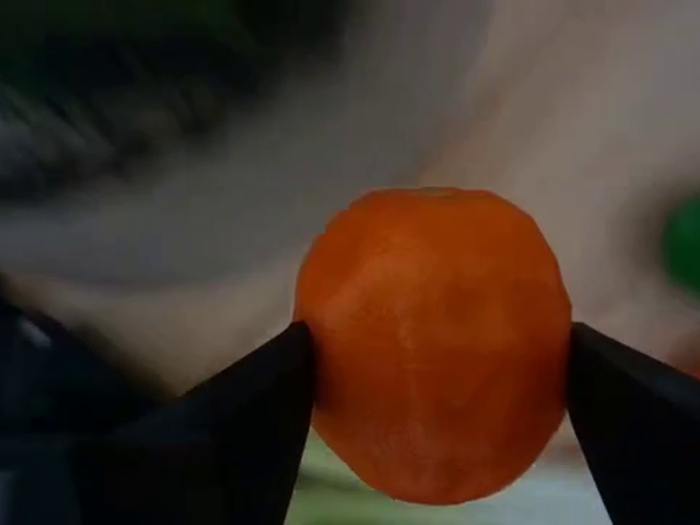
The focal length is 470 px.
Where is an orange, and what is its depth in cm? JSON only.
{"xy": [432, 304], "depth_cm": 9.0}
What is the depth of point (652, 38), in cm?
24.0
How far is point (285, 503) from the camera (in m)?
0.09
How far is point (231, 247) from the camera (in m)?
0.26
